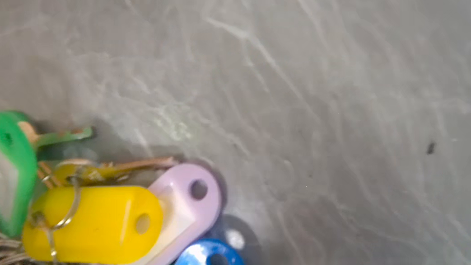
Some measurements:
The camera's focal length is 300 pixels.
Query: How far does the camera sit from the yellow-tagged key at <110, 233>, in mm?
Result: The depth is 93mm.
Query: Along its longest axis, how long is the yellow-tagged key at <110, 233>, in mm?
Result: 46mm end to end.
